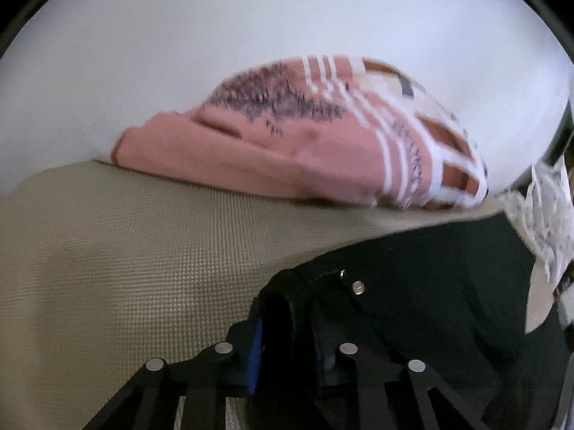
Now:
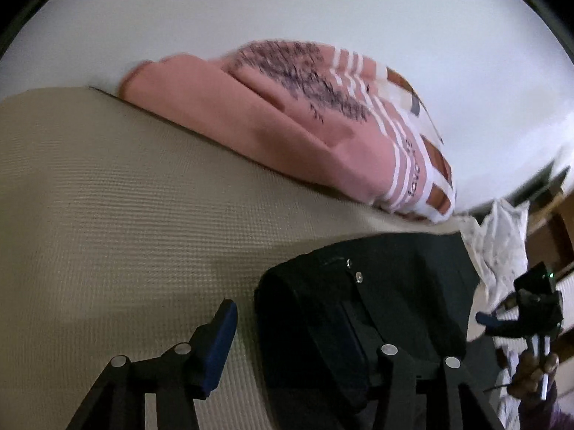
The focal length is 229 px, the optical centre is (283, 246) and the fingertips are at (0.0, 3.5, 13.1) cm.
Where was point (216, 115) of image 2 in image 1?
[186, 160]
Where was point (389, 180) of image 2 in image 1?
[380, 172]
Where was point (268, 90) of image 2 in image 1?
[223, 123]
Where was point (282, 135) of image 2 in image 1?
[245, 160]
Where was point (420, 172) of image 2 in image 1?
[420, 154]
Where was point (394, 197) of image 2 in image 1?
[395, 188]
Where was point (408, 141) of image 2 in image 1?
[399, 125]
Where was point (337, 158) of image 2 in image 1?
[306, 165]
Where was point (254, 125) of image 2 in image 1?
[217, 158]
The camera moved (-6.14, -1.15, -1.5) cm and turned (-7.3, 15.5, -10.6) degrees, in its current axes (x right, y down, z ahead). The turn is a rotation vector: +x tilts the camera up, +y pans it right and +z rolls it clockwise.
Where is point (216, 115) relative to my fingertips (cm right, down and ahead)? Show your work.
Same point in image 1: (186, 160)
Lens distortion: significant, but it mostly cancels in the depth
Corrected for the turn = (186, 160) rotated by (7.3, -15.5, 10.6) degrees = (117, 79)
Parallax in x = 117 - 216 = -99 px
Pixels from centre = 117 - 283 = -166 px
Depth = (focal length * move right - pixels from centre * move ahead) / parallax = (229 * (-6.14) - (-166) * (-1.5)) / (-99) = (-1406.06 - 249) / (-99) = -1655.06 / (-99) = 16.7 cm
Right of the camera ~ -5.8 cm
Down from the camera ~ -11.2 cm
Offset = (right, down, depth) - fingertips = (-5.8, -11.2, 16.7) - (0.0, 3.5, 13.1) = (-5.8, -14.7, 3.6) cm
Between the fingers? no
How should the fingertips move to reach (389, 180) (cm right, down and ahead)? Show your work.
Same point in image 1: (380, 172)
Lens distortion: significant, but it mostly cancels in the depth
Corrected for the turn = (380, 172) rotated by (7.3, -15.5, 10.6) degrees = (330, 159)
Parallax in x = 330 - 389 = -59 px
Pixels from centre = 330 - 283 = 47 px
Depth = (focal length * move right - pixels from centre * move ahead) / parallax = (229 * (-6.14) - 47 * (-1.5)) / (-59) = (-1406.06 - (-70.5)) / (-59) = -1335.56 / (-59) = 22.6 cm
Right of the camera ~ 11.6 cm
Down from the camera ~ -7.3 cm
Offset = (right, down, depth) - fingertips = (11.6, -7.3, 22.6) - (0.0, 3.5, 13.1) = (11.6, -10.8, 9.5) cm
Between the fingers? no
